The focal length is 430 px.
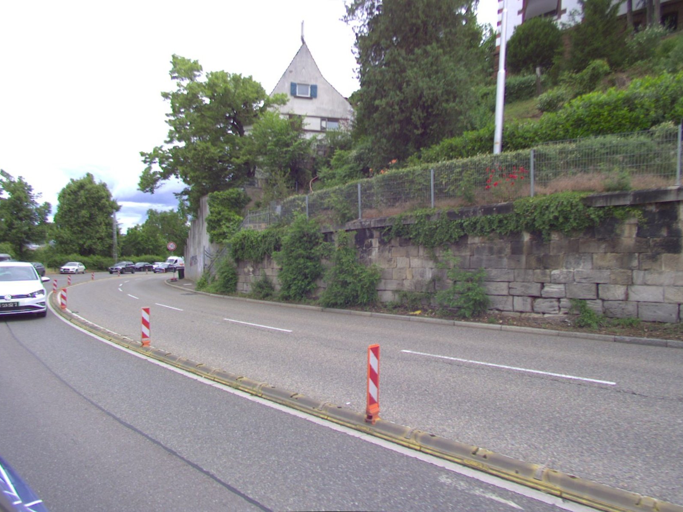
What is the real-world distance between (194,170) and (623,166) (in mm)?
27614

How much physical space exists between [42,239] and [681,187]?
5815cm

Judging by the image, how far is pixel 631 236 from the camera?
810cm

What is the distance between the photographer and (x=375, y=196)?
13203mm

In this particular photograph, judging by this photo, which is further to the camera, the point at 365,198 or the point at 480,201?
the point at 365,198

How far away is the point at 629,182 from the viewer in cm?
820

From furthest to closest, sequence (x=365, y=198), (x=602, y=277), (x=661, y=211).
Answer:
(x=365, y=198) → (x=602, y=277) → (x=661, y=211)

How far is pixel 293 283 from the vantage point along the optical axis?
47.6ft

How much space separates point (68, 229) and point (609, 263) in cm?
6999

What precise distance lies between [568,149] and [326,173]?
1595cm

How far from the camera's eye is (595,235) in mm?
8508

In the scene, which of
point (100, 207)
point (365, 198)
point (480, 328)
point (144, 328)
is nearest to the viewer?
point (480, 328)

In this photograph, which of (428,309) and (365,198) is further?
(365,198)

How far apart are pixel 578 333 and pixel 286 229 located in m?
10.1

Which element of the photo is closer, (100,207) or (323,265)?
(323,265)

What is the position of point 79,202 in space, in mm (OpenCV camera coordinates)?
(-38489, -7572, 62060)

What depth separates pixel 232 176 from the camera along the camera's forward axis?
27.3 m

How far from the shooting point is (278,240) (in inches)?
612

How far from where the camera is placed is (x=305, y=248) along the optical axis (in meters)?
14.2

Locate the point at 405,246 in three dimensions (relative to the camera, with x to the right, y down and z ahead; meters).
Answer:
(1.76, -0.25, 11.67)

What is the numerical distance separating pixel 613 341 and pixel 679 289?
1.42 meters

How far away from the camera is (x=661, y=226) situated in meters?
7.81

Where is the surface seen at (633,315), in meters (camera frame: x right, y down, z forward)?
(5.52, 1.09, 8.13)
